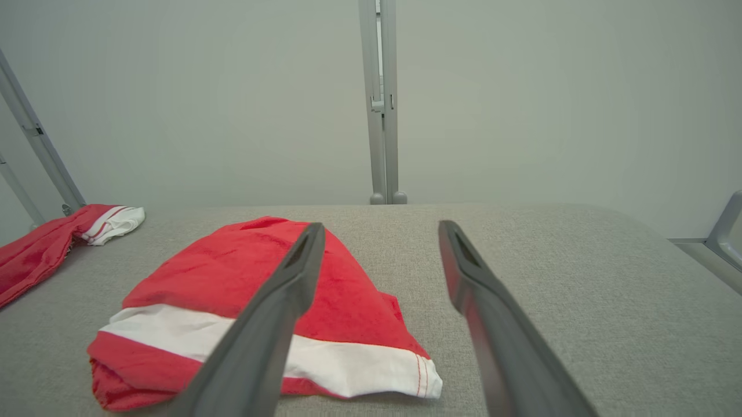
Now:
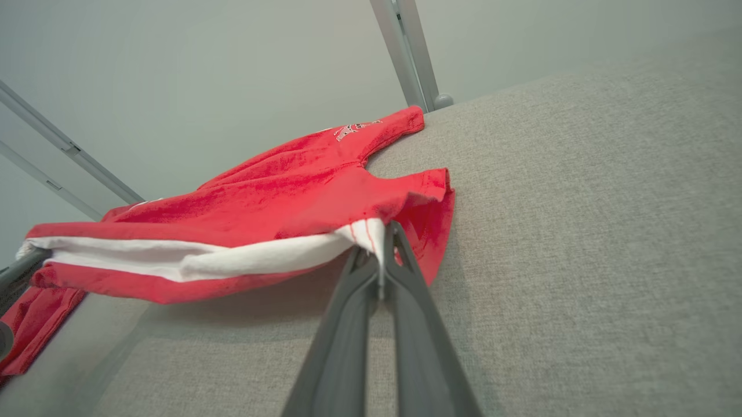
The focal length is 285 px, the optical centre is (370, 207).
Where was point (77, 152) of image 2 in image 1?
[38, 134]
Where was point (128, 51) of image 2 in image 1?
[149, 72]
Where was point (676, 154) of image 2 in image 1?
[529, 260]
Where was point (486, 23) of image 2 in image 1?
[440, 151]
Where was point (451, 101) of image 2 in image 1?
[406, 198]
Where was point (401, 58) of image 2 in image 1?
[377, 154]
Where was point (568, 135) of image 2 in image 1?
[478, 238]
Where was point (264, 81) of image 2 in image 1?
[262, 136]
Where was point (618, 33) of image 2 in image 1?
[522, 182]
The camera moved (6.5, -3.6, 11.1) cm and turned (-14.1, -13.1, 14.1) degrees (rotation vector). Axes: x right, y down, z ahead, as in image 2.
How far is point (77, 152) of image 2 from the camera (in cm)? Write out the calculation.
Same point in image 1: (38, 134)
Lens distortion: too large to triangulate
Depth by eye ≈ 85.1 cm
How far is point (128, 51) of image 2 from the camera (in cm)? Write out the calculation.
Same point in image 1: (149, 72)
Lens distortion: too large to triangulate
Depth by eye ≈ 62.6 cm
